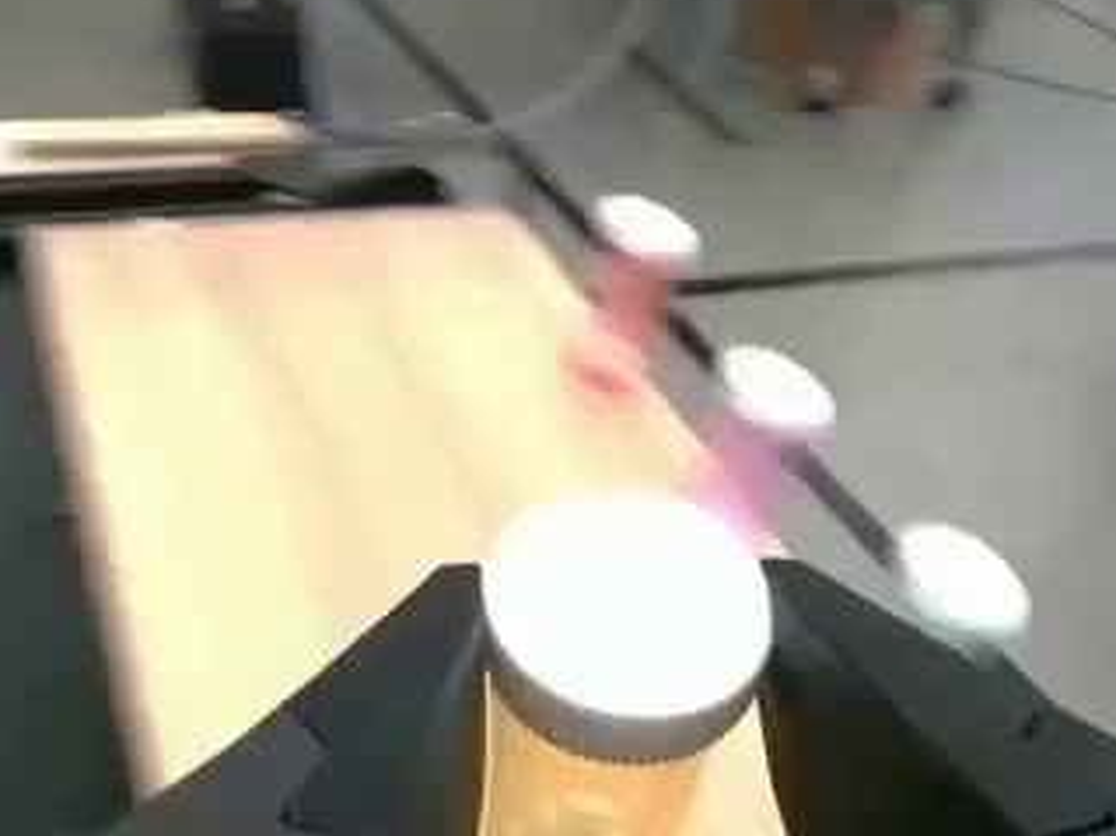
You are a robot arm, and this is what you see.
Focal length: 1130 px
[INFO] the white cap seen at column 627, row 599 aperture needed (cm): 2.4
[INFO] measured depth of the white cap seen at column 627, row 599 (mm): 96
